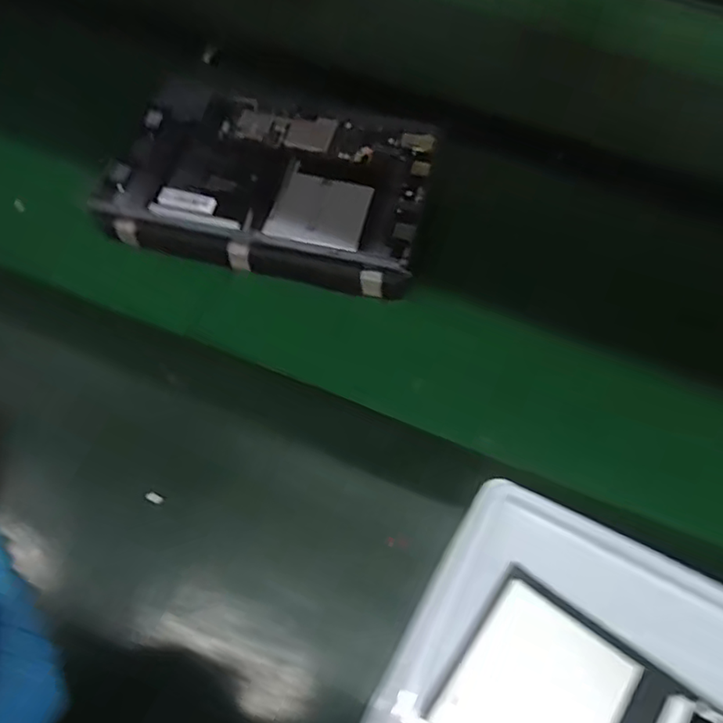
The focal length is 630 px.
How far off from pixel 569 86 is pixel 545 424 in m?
0.297

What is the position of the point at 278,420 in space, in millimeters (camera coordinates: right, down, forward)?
(-63, 45, 478)

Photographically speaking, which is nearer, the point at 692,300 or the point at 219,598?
the point at 219,598

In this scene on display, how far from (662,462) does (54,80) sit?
683 mm

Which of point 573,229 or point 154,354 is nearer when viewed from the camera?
point 154,354

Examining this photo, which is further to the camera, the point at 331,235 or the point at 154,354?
the point at 331,235

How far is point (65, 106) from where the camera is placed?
25.43 inches

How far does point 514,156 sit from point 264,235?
237 mm

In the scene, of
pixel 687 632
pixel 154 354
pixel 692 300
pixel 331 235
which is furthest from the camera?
pixel 692 300

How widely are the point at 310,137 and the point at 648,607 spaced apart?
0.430 meters

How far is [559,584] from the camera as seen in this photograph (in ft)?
1.136

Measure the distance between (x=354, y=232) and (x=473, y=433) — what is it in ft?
0.725

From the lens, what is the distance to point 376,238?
47.5cm

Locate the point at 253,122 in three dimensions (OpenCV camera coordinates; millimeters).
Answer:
(-93, -206, 539)

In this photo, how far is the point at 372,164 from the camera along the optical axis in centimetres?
52.0

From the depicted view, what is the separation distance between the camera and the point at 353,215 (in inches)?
19.34

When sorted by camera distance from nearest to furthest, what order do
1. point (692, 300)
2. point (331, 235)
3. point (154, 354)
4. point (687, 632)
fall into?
point (687, 632), point (154, 354), point (331, 235), point (692, 300)

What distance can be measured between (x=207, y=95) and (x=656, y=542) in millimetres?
543

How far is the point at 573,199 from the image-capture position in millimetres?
559

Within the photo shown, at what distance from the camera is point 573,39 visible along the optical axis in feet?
1.762

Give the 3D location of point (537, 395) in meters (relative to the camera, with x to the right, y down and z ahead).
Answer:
(0.162, 0.031, 0.574)

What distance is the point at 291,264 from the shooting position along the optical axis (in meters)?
0.477

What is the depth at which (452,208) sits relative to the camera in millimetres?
558
